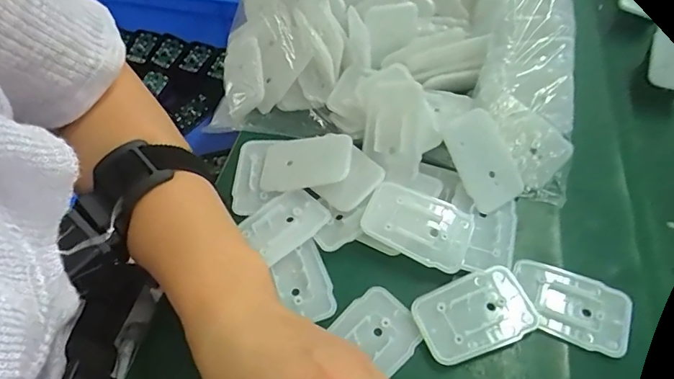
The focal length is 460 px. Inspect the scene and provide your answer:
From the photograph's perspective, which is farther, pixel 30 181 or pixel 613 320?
pixel 613 320

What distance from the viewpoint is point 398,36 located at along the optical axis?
0.36m

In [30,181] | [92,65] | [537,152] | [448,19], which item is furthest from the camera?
[448,19]

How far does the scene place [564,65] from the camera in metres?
0.32

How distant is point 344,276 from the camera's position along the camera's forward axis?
11.51 inches

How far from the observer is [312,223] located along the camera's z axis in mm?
308

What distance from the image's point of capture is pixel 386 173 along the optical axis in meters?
0.31

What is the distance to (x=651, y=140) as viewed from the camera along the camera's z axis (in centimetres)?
35.9

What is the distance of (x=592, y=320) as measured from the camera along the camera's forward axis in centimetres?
26.8

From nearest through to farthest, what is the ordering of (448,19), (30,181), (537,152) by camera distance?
1. (30,181)
2. (537,152)
3. (448,19)

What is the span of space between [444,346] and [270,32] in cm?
27.7

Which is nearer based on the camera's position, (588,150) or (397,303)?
(397,303)

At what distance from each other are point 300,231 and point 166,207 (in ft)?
0.30

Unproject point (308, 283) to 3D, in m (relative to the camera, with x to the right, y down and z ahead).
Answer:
(-0.018, 0.060, 0.291)

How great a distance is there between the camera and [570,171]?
1.045 feet

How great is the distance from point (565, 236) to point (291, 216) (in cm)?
18.2

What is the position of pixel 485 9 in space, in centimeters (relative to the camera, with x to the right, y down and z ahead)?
(11.6, -14.0, 35.7)

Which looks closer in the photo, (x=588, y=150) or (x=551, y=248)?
(x=551, y=248)

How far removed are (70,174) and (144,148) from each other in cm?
9.5

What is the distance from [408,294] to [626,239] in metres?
0.15

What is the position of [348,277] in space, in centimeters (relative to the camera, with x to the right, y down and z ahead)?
(0.7, 5.6, 29.1)

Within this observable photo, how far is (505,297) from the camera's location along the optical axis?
0.28 m

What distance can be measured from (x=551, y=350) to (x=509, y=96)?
16.4 centimetres
